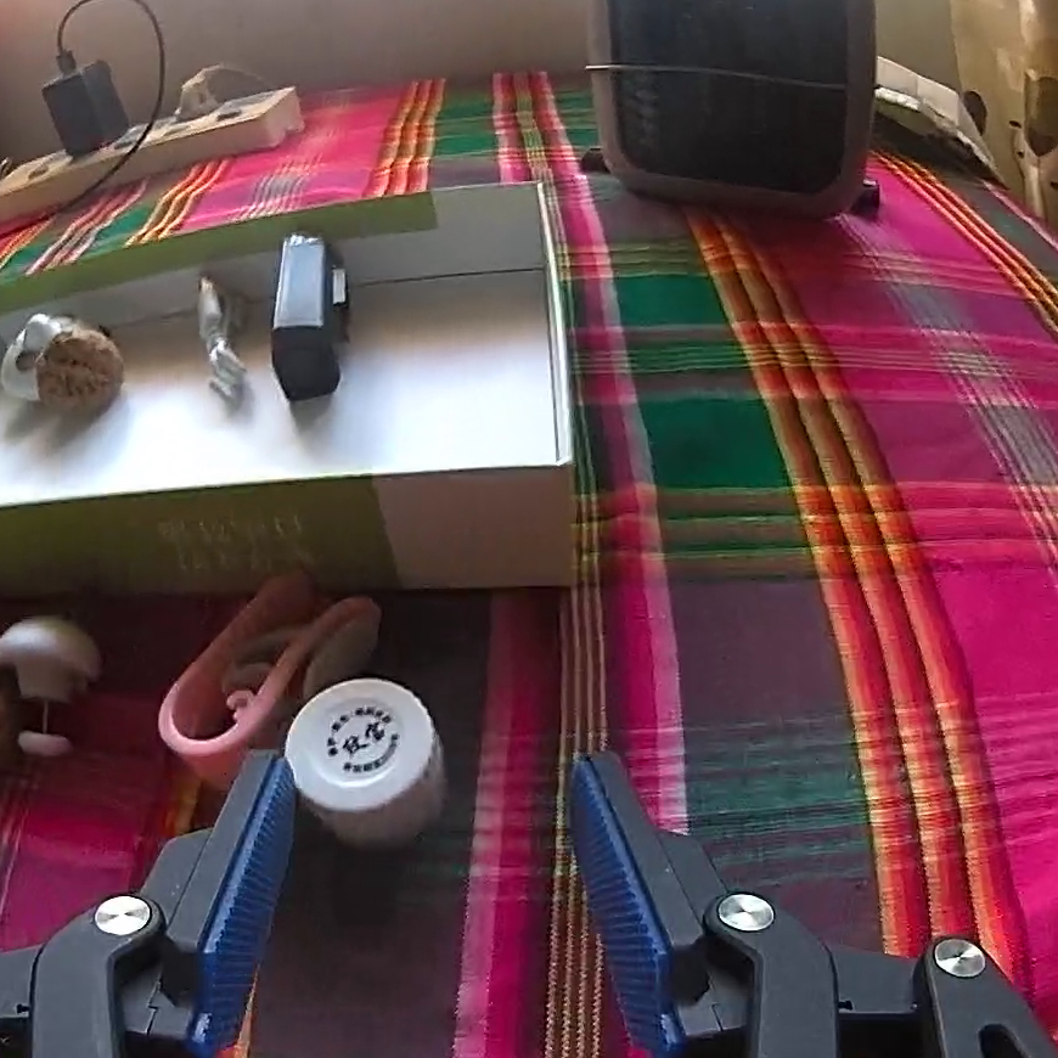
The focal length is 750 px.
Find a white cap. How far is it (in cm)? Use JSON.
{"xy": [366, 757], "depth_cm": 12.4}
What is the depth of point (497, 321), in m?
0.230
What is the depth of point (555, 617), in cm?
15.9
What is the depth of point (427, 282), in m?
0.253
